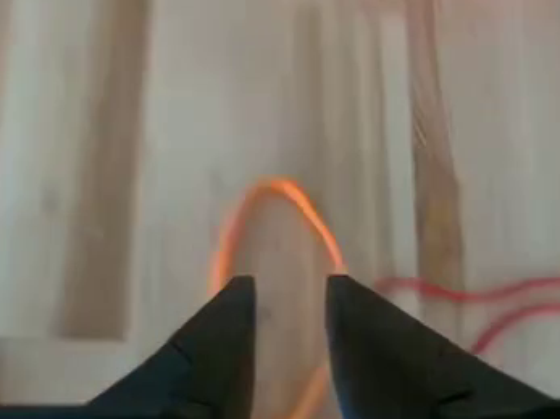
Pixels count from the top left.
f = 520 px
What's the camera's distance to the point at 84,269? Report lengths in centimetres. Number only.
14.8

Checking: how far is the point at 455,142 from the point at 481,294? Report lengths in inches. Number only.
2.0

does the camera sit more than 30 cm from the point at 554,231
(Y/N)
N

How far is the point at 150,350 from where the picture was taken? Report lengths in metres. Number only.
0.147

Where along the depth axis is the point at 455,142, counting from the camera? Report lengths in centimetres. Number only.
17.7

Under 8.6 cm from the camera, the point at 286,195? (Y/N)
N

